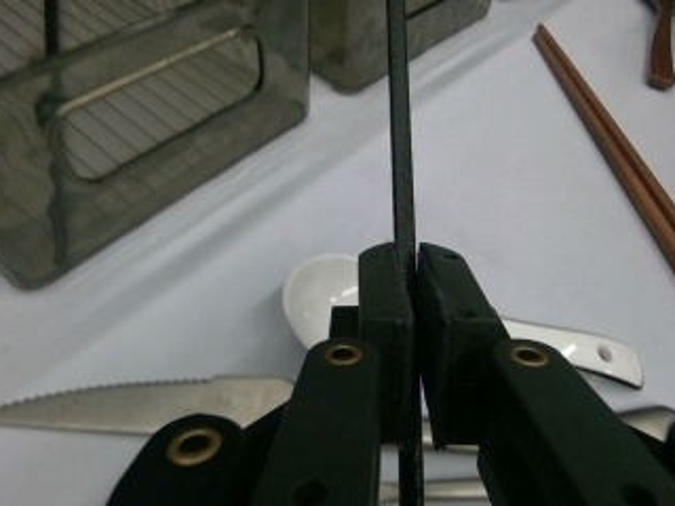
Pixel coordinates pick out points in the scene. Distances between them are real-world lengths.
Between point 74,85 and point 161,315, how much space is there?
0.080 metres

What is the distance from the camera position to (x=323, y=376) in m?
0.063

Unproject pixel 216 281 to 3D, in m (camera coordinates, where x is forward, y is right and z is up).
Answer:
(0.181, -0.047, -0.011)

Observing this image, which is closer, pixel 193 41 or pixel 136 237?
pixel 193 41

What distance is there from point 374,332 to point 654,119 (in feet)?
0.921

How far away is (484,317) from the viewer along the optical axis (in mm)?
71

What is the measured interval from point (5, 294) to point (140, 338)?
0.177ft

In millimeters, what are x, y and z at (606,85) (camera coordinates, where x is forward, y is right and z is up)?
(279, 171, 107)

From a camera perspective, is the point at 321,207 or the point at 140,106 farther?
the point at 321,207

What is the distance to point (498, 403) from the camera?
0.208 feet

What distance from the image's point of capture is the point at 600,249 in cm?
20.1

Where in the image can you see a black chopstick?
(401, 127)

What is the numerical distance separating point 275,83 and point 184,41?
5.2 centimetres

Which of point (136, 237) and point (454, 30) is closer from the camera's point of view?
point (136, 237)

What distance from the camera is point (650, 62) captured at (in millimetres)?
290

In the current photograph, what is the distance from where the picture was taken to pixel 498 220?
0.681ft

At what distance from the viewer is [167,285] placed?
179 mm

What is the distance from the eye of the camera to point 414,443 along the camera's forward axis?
0.259 feet
